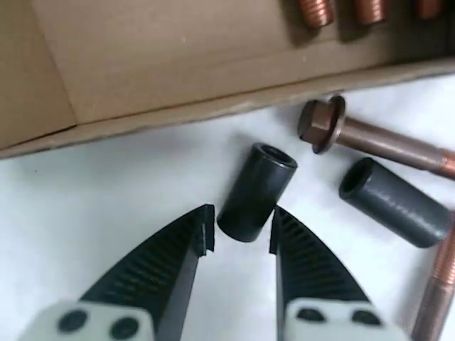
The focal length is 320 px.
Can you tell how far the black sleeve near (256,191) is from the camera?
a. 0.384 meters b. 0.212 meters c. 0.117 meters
c
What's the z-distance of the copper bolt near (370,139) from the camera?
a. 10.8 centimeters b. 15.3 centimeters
a
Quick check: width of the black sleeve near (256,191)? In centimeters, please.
1.8 centimeters
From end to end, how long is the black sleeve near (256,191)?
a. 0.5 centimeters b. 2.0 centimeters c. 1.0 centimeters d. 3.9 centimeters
d
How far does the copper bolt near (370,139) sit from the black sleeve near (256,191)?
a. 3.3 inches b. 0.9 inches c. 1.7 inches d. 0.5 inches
c
